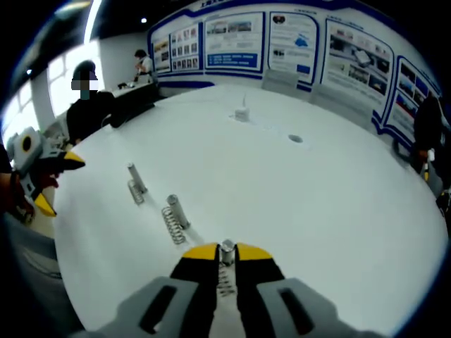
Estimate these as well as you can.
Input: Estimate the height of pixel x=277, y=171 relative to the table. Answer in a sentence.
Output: Pixel x=277, y=171 is 0.000 metres above the table.
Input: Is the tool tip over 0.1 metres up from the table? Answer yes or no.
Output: No
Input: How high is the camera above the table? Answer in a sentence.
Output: The lens's height over the table is 0.175 metres.
